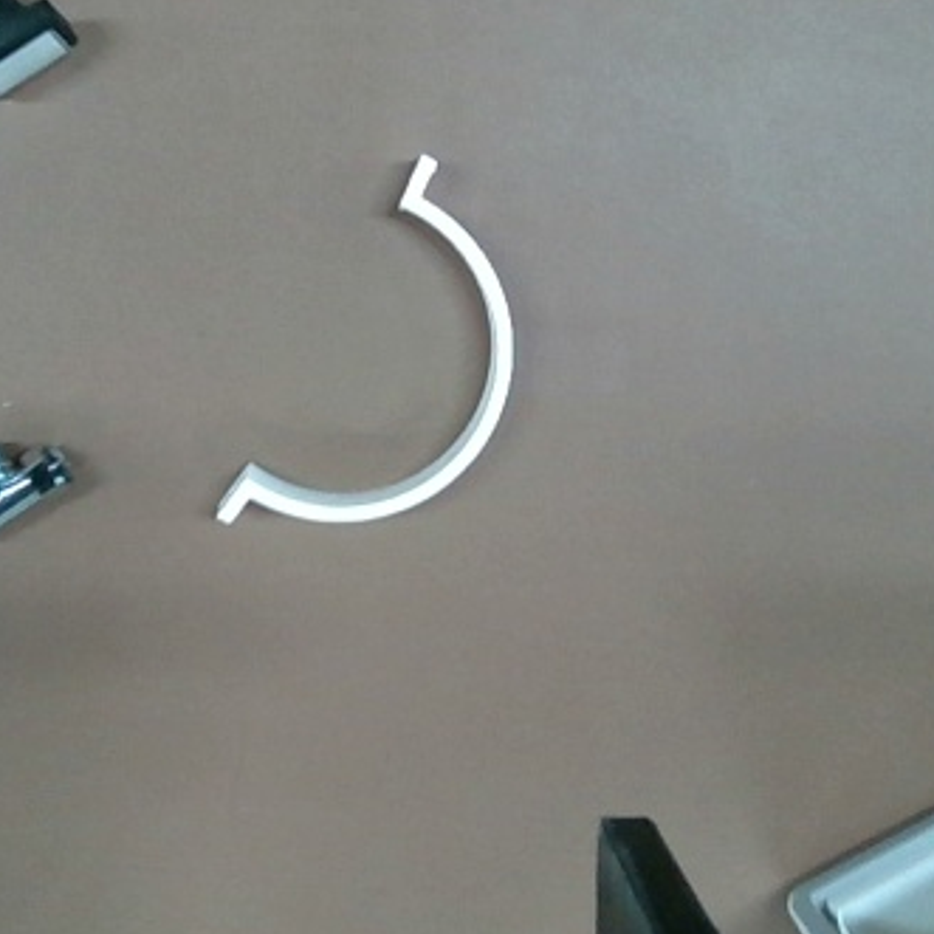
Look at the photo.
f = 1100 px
How much farther forward along the gripper's axis is the white curved strip at (258,489) than the fingertips?
around 14.0 inches
Is the gripper currently to the right of the white curved strip at (258,489), so that it must move left? Reply YES or NO.
YES
